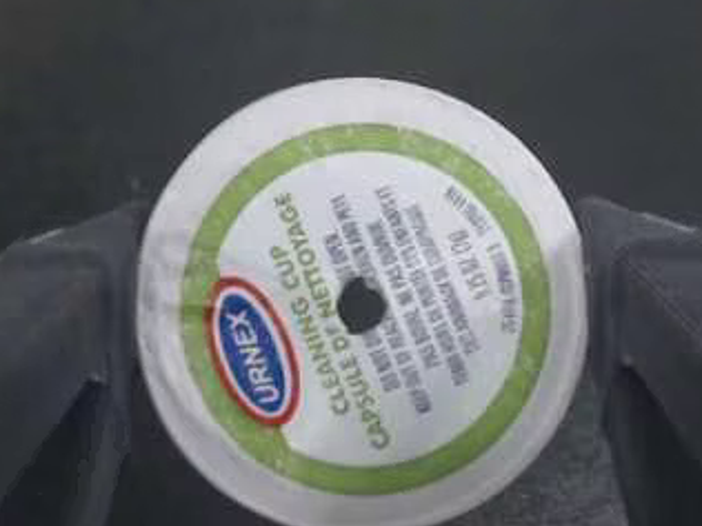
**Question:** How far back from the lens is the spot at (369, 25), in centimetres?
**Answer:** It's about 33.2 cm away.

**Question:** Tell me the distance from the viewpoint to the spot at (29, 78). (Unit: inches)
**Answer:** The camera is 12.7 in from the spot at (29, 78).

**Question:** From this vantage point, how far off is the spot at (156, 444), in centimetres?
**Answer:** 28.9 cm or so.

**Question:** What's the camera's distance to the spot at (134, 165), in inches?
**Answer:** 12.4 in.

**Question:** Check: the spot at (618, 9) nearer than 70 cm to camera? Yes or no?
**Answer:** yes

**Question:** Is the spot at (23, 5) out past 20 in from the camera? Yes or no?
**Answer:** no

